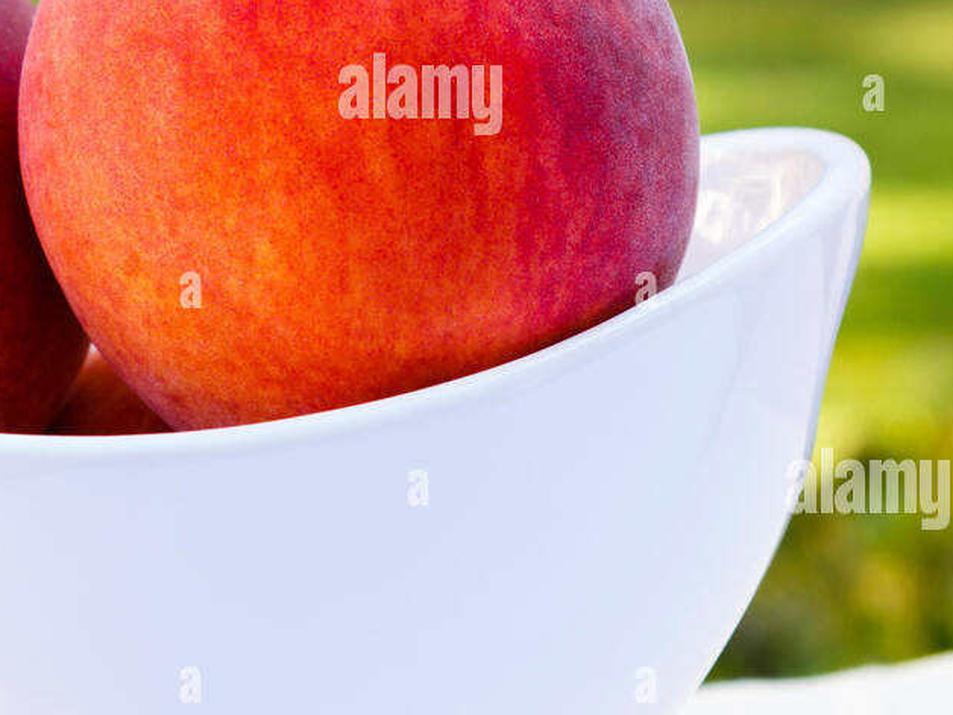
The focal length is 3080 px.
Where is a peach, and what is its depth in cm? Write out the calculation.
Position in the image: (352, 116)
Edges: (26, 169), (683, 56)
Size in pixels = √((683 − 26)² + (169 − 56)²) = 667 px
Physical size ≈ 7.3 cm
Distance = focal length × physical size / size in pixels = 3080 × 7.3 / 667 = 33.7 cm
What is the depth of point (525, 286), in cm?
33.6
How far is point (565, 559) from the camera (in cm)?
32.9
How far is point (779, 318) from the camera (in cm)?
33.6
